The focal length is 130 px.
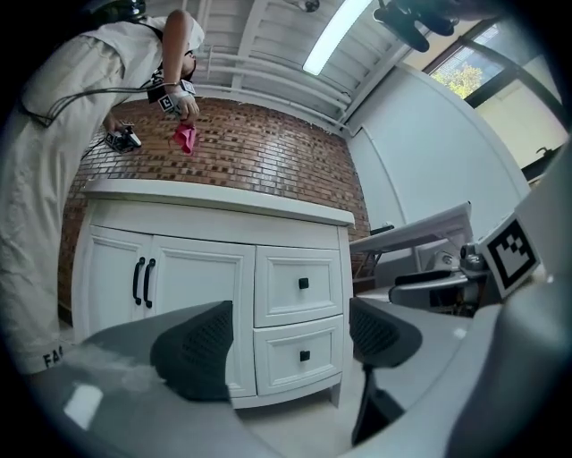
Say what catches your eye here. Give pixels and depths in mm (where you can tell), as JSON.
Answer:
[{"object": "red cloth", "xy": [185, 138]}, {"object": "brick wall", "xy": [268, 161], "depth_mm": 1045}]

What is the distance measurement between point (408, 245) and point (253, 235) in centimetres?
87.3

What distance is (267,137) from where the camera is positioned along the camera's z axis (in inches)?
44.50

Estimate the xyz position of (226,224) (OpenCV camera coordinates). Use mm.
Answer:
(-171, -13, 360)

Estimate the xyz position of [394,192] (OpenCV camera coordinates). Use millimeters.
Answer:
(956, -329, 999)

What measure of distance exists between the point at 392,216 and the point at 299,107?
5.306 feet

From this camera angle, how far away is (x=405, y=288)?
12.9 centimetres

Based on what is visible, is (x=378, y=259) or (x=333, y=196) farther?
(x=333, y=196)

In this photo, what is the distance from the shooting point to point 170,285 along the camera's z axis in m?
0.267

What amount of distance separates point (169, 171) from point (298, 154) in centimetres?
110.3

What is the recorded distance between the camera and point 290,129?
1271 millimetres

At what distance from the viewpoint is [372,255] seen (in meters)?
0.940

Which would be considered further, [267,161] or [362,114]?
[362,114]

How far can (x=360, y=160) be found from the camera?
134.8 centimetres

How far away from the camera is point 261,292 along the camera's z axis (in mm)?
338

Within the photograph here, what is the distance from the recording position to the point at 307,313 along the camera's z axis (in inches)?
13.83

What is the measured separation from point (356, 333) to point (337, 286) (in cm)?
38.4

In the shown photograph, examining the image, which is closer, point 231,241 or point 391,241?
point 231,241
